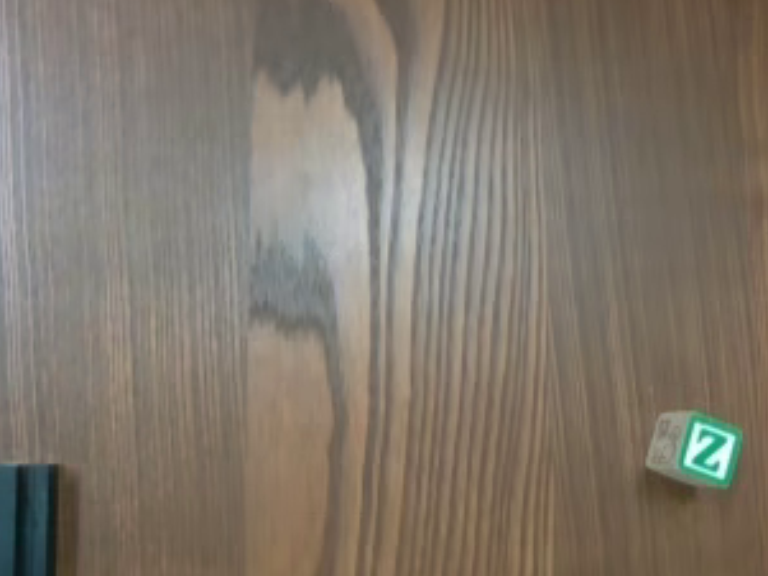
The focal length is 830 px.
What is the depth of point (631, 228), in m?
0.440
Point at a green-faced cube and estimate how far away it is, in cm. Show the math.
Pixel: (695, 449)
Endpoints: (653, 435), (735, 462)
Apparent size = √((735 - 653)² + (462 - 435)²) = 86 px
Physical size ≈ 4.0 cm
Distance from the camera = focal length × physical size / apparent size = 830 × 4.0 / 86 = 38.6 cm
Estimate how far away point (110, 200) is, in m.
0.394
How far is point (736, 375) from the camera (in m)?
0.441
